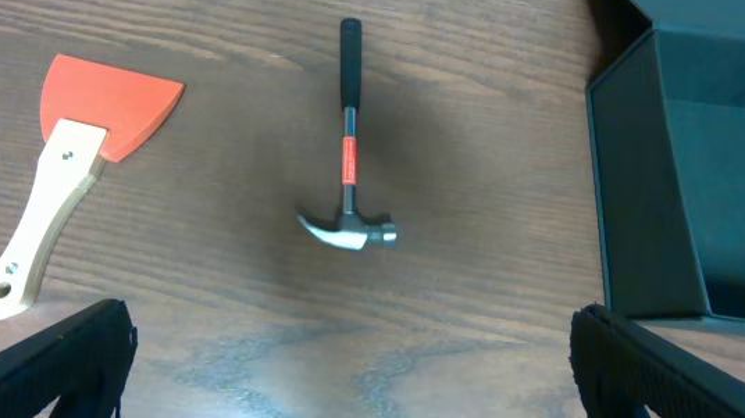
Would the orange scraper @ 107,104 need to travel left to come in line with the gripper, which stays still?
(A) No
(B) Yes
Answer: A
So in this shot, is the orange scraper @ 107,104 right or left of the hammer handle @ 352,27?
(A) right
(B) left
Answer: B
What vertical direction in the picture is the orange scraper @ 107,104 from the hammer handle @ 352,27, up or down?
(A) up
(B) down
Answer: B
